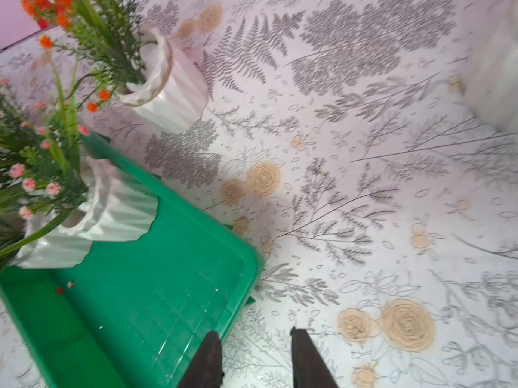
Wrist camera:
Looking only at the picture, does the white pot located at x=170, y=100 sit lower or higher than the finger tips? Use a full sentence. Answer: The white pot located at x=170, y=100 is higher in the picture.
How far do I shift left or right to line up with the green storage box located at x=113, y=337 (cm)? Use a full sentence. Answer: Lining my fingers up with the green storage box located at x=113, y=337 takes a sideways move of 18.7 centimeters left.
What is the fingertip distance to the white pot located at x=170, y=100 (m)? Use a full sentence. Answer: Measured at the fingertips, my distance to the white pot located at x=170, y=100 is 0.267 meters.
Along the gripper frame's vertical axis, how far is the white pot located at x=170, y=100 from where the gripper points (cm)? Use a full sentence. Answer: For the arm to point straight at the white pot located at x=170, y=100, its up/down shift in the gripper's frame is 5.9 centimeters up.
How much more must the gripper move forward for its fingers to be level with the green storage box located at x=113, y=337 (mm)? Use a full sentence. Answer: For the fingertips to be even with the green storage box located at x=113, y=337, the arm must advance 158 millimeters.
